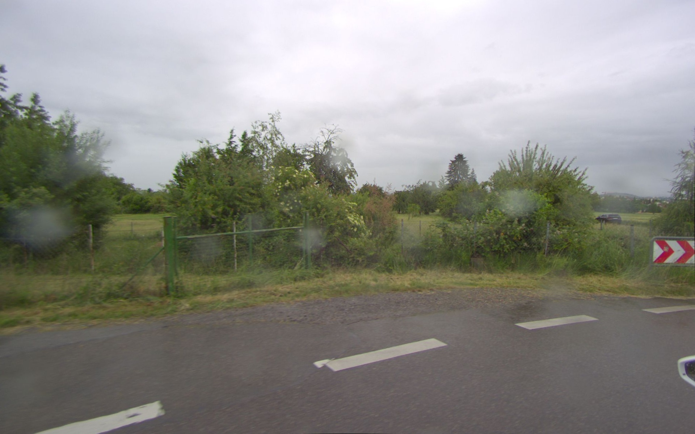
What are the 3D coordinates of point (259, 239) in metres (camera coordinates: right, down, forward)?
(-3.08, 0.66, 12.09)

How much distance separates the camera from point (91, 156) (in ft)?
44.4

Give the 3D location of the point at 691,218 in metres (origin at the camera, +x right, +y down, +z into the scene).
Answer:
(17.35, -0.02, 18.08)

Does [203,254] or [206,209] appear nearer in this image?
[206,209]

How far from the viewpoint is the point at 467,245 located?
9745mm

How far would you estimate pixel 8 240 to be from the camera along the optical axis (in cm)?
1257

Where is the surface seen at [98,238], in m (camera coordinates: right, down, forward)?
(-9.88, 0.73, 14.00)

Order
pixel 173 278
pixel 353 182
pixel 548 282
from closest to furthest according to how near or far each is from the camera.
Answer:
pixel 173 278 < pixel 548 282 < pixel 353 182

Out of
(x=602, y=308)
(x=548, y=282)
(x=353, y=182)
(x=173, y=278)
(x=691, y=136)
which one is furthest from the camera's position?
(x=353, y=182)

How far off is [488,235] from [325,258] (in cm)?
460

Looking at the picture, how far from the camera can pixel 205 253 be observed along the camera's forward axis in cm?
1141

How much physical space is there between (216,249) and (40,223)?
6478 millimetres

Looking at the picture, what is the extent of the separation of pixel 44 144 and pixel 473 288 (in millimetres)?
15595

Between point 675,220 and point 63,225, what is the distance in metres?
27.6

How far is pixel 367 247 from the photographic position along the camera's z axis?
35.4ft

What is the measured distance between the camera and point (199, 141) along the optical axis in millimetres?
20829

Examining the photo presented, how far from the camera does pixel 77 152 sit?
13.6 m

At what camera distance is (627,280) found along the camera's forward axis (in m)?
8.24

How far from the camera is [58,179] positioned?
1327 cm

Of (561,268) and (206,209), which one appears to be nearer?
(561,268)

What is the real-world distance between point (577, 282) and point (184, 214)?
40.4 feet

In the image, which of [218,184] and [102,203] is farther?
[102,203]

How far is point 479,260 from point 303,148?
1286 inches
